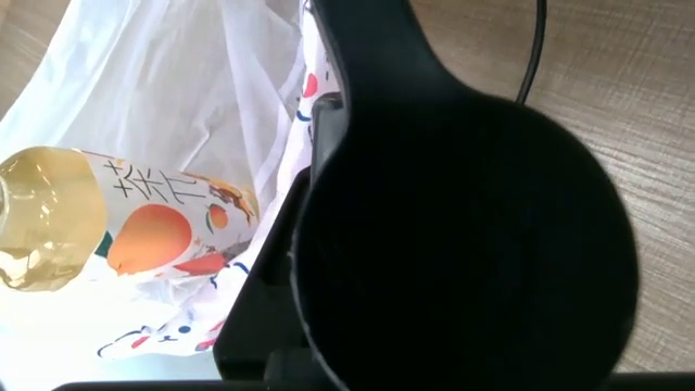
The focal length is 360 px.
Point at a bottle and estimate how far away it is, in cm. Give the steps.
Position in the image: (138, 222)
Opposite edges: (128, 162), (128, 276)
Size in the image = 276 - 162 = 114 px
Physical size: about 5.8 cm
Depth = focal length * physical size / size in the image = 360 * 5.8 / 114 = 18.3 cm
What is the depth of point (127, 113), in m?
0.27
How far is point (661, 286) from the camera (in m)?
0.16
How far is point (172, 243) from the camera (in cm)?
18.7
